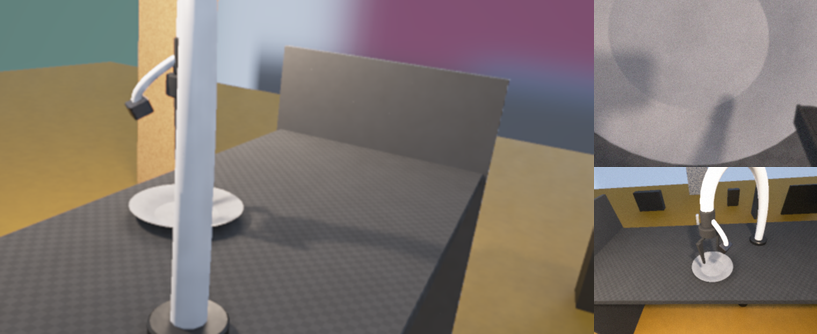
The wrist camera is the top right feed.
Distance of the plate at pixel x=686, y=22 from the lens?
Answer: The camera is 0.168 metres from the plate at pixel x=686, y=22.
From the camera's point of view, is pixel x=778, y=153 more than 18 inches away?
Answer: No
